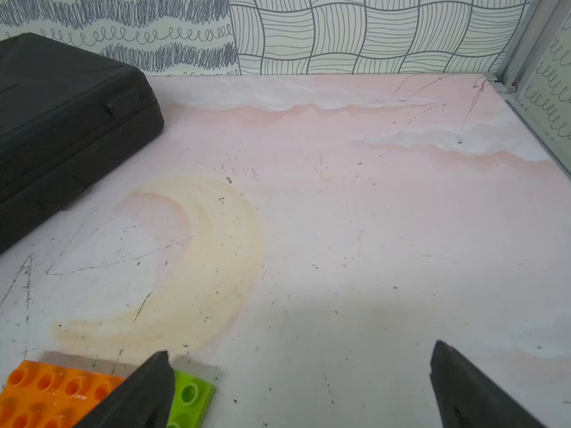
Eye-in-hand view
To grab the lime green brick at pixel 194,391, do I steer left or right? Left, judging by the image.
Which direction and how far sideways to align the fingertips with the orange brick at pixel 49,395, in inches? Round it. 5 in to the left or so.
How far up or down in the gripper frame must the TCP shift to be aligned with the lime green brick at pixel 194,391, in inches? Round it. Move the gripper 2 in down.
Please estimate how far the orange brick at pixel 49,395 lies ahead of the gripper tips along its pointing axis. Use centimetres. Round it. Roughly 2 cm ahead of the tips.
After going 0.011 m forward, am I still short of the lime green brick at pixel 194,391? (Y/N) Y
